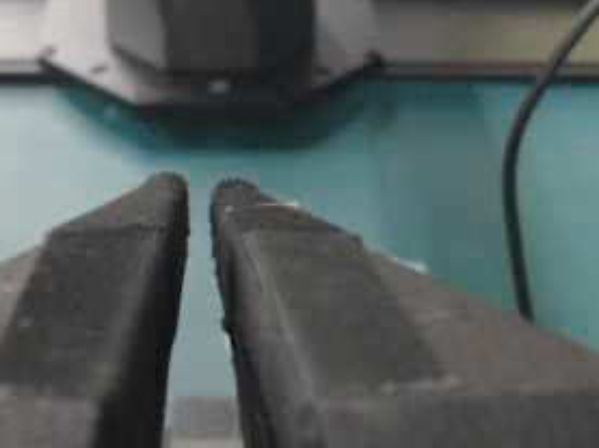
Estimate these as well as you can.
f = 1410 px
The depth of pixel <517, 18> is 91.7 centimeters.
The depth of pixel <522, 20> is 91.4 centimeters.
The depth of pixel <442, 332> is 10.2 centimeters.
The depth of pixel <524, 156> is 77.0 centimeters.
